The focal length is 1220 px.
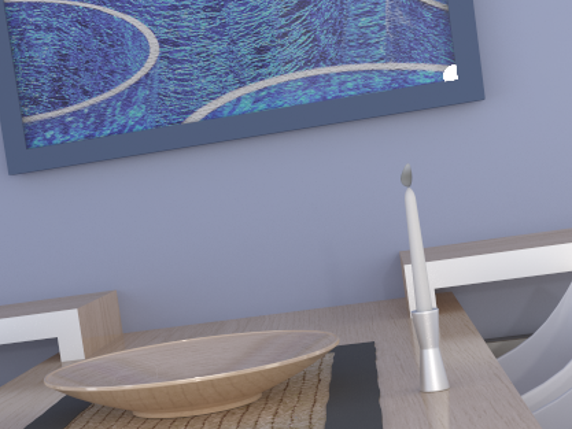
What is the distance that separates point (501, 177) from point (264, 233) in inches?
24.5

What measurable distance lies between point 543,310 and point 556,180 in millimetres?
334

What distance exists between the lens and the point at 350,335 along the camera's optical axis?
265cm

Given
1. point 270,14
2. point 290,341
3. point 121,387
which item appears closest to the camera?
point 121,387

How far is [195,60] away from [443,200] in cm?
74

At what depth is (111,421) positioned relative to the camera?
77.0 inches

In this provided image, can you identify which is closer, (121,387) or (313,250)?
(121,387)

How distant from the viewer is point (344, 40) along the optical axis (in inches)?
125

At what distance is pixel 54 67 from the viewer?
10.6ft

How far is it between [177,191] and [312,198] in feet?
1.18

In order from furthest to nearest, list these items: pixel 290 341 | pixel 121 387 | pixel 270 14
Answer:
pixel 270 14, pixel 290 341, pixel 121 387

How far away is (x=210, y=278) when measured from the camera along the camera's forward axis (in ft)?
10.8

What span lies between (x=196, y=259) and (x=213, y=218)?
120mm

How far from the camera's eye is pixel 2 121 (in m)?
3.24

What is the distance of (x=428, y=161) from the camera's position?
10.6ft

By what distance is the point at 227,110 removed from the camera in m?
3.20

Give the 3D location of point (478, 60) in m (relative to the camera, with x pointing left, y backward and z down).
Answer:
(-0.47, -3.15, -0.38)

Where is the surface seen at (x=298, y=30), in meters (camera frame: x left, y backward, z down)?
(-0.03, -3.18, -0.47)

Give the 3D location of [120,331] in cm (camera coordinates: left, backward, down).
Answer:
(45, -328, 32)

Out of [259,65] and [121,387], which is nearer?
[121,387]

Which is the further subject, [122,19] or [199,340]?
[122,19]

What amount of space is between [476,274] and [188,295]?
33.7 inches

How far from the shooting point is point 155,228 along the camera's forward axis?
3295 mm
